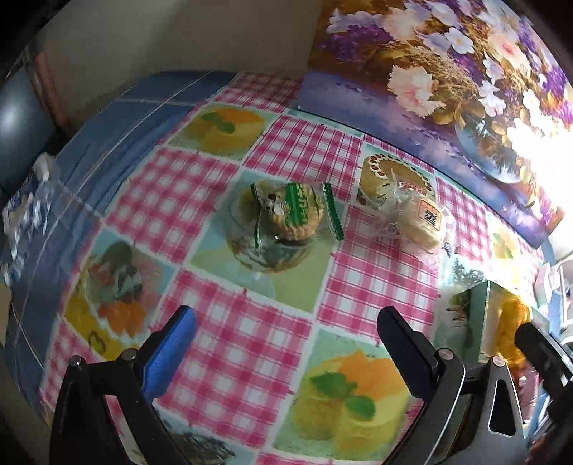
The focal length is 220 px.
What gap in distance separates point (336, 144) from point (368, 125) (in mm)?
71

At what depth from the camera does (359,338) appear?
0.17 m

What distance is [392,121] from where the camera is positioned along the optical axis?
250mm

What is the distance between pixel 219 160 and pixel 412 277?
246mm

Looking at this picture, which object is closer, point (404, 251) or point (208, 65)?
point (404, 251)

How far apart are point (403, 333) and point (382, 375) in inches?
4.40

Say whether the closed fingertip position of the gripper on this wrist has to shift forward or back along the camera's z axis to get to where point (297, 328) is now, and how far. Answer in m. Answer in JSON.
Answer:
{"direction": "forward", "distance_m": 0.038}

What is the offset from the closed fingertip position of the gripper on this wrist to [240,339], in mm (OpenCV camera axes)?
(-35, 39, 30)

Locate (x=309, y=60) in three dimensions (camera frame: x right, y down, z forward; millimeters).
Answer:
(33, -258, 223)

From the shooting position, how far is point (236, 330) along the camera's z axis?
163 millimetres

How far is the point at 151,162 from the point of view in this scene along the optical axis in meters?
0.23

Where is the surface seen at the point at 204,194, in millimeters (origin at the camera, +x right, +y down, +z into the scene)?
(-83, -53, 211)

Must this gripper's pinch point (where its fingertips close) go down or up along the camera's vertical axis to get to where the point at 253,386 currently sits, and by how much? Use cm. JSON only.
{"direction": "down", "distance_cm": 7.5}

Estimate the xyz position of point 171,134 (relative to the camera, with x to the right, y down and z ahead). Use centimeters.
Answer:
(-16.0, -15.5, 24.9)

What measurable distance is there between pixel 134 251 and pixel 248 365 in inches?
5.92

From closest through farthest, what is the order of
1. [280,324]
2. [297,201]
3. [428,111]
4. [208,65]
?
[280,324], [297,201], [428,111], [208,65]

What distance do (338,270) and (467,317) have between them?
6.87 inches

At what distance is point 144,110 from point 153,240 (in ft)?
0.93

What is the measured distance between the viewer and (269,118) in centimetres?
27.3

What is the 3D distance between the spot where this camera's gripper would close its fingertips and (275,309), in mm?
46

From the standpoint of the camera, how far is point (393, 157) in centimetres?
26.5

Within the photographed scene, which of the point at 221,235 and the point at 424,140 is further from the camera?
the point at 424,140

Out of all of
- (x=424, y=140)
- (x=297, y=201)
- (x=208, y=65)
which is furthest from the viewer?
(x=208, y=65)

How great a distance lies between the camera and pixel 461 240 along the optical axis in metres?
0.22

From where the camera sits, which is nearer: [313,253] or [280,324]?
[280,324]

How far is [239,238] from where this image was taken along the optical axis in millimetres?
196

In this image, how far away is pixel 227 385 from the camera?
0.14 meters
